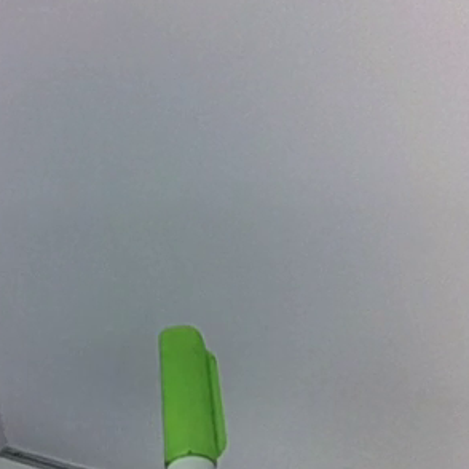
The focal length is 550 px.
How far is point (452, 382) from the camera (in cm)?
55.0
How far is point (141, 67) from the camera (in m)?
0.625
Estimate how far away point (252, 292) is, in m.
0.638
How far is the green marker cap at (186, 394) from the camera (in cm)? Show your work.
Physical size ~ 1.3 cm
Endpoints: (163, 396), (219, 393)
Apparent size = sqrt((219 - 163)**2 + (396 - 393)**2) = 56 px
Distance = focal length * physical size / apparent size = 550 * 1.3 / 56 = 12.8 cm
